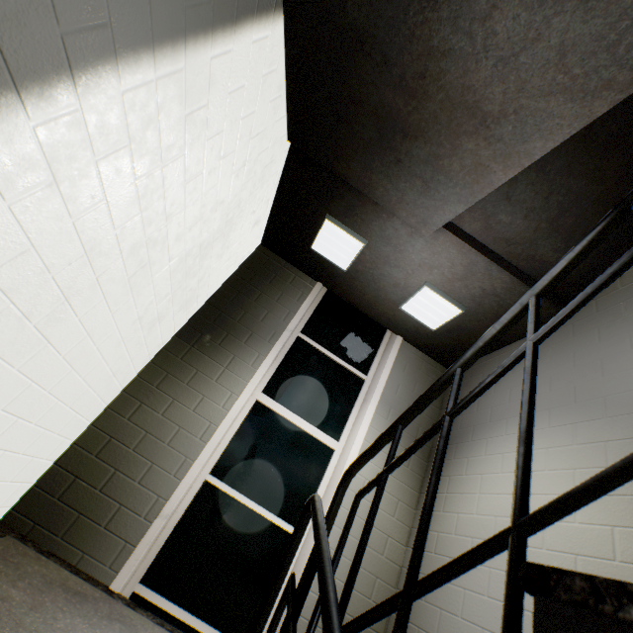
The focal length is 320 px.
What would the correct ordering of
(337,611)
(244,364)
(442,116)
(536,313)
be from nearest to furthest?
(337,611), (536,313), (442,116), (244,364)

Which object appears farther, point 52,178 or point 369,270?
point 369,270

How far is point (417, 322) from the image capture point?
12.5 feet

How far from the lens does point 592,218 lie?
254 cm

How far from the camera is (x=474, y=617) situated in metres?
2.08

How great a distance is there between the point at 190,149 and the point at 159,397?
2.16 meters

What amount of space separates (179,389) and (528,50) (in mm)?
3211

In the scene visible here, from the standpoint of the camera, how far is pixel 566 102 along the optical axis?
127 cm

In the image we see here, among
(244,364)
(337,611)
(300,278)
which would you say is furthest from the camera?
(300,278)

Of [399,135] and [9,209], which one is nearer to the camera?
[9,209]

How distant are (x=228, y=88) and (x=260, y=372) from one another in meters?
2.41

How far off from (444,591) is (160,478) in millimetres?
2376

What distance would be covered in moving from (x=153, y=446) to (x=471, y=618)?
104 inches

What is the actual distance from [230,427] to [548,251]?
3301mm

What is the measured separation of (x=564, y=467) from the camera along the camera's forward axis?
2139 millimetres

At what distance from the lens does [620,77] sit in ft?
3.62

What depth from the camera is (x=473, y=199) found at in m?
2.07

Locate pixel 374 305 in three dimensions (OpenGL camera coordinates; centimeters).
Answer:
(72, 14, -394)

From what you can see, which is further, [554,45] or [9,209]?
[554,45]

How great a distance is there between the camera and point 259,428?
3.23 metres

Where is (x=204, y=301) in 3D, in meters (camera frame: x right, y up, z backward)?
(-1.21, 0.16, -3.40)

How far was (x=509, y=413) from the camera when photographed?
2844 mm

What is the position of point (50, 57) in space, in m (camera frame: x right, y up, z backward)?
(-0.73, 0.71, -0.87)
